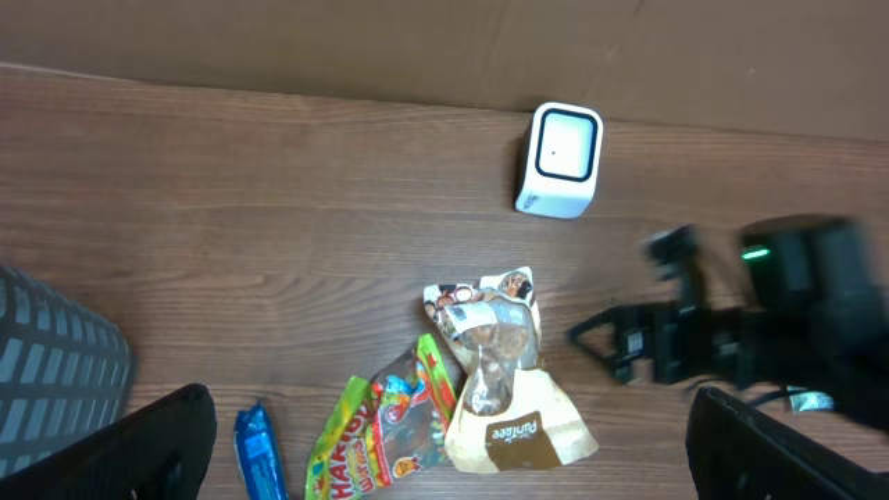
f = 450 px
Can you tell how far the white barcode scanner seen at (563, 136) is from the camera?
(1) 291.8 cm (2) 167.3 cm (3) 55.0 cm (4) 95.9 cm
3
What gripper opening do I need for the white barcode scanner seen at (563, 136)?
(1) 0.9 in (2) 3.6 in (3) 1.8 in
2
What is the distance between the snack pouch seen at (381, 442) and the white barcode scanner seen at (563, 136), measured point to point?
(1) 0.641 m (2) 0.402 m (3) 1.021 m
2
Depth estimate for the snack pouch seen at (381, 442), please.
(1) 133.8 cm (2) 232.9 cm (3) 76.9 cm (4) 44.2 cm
4
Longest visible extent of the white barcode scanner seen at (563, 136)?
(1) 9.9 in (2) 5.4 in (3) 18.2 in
2
